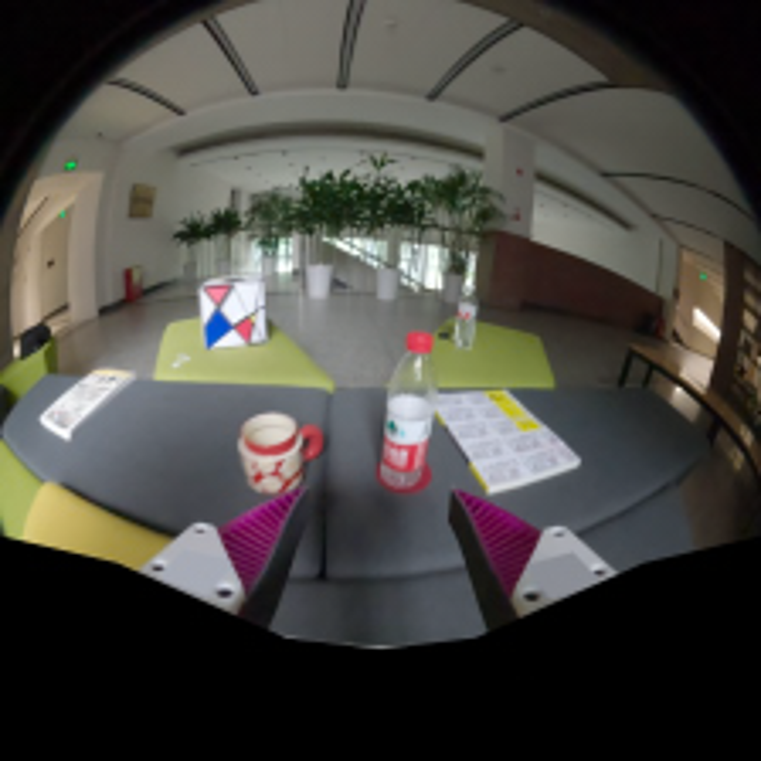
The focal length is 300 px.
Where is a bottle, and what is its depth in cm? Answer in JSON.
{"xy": [409, 405], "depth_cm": 37.2}
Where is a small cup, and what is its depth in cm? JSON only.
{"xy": [273, 453], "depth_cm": 36.2}
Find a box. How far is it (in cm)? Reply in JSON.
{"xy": [232, 314], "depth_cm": 84.5}
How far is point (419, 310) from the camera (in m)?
3.484
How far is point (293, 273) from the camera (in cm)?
573.0
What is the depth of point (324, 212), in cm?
311.9
